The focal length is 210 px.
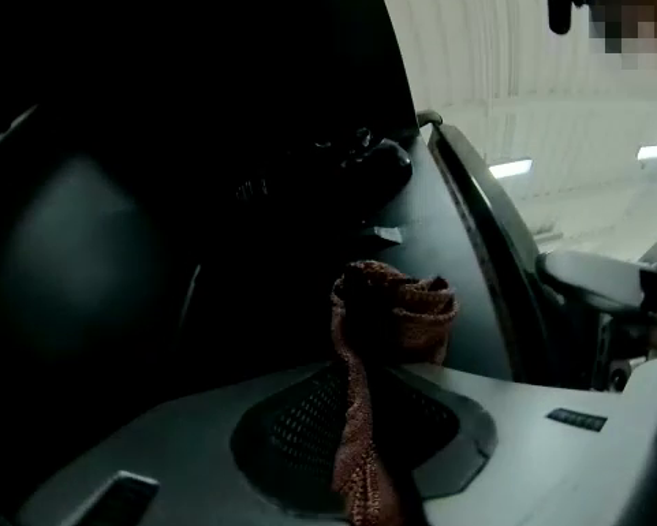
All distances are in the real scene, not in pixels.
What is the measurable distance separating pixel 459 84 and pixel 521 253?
86.66 inches

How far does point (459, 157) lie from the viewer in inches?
7.15

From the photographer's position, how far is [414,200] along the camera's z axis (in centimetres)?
16.8

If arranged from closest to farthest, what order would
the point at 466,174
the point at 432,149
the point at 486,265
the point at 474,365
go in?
the point at 474,365
the point at 486,265
the point at 466,174
the point at 432,149

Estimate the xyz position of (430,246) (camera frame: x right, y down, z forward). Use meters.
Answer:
(0.078, -0.012, 0.144)

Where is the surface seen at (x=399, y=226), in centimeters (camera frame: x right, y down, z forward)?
(5.9, -3.1, 16.3)

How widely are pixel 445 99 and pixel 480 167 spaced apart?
2072 mm

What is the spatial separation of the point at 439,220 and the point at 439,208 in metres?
0.014

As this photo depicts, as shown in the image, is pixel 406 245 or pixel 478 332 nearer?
pixel 478 332

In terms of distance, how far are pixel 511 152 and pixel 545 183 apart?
942 millimetres

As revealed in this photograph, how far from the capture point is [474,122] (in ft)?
4.797

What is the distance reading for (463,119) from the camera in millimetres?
1470

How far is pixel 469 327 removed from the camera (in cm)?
11.1

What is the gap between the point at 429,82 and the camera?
4.272ft

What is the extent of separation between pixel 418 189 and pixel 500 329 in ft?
0.447

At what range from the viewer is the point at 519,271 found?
112 millimetres

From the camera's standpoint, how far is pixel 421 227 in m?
0.154

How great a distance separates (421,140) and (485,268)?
0.554 ft

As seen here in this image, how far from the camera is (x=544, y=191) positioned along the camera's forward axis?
1892 millimetres

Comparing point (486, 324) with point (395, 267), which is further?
point (395, 267)

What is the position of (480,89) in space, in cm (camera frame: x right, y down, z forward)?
(135.2, -161.8, 121.2)

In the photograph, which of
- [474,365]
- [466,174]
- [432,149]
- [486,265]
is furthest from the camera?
[432,149]

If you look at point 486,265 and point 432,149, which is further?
point 432,149
